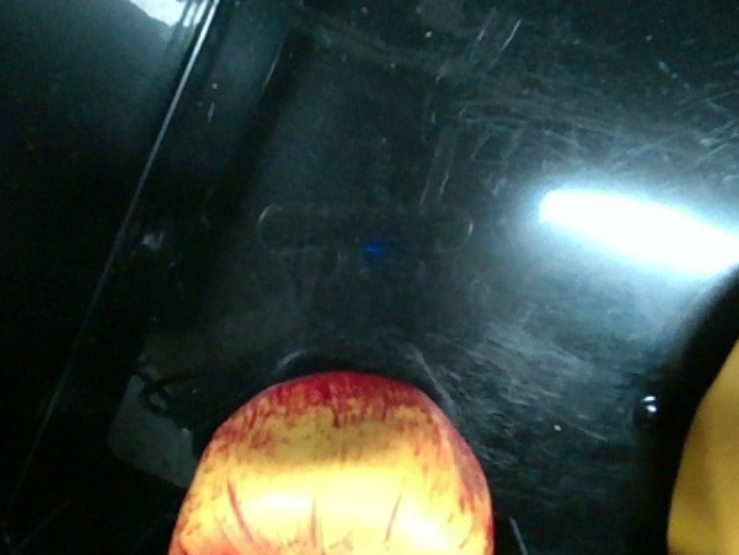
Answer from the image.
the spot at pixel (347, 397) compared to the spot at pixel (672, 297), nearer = The spot at pixel (347, 397)
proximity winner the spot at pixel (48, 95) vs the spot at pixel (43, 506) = The spot at pixel (48, 95)
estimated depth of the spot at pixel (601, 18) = 17.7 cm
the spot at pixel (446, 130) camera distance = 17.9 cm
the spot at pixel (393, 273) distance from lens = 18.1 cm
